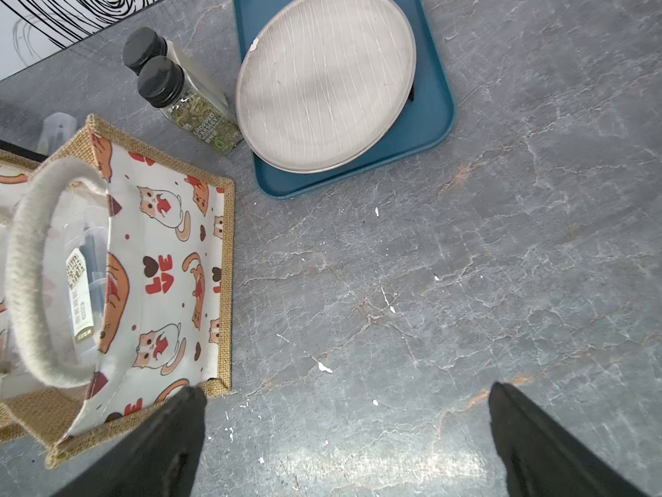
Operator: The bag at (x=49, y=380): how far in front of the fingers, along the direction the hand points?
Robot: 1 inch.
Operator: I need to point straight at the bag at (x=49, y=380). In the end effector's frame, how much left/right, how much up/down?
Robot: Move the gripper 0.137 m to the left and 0.029 m down.
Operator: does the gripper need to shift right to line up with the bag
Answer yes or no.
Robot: No.
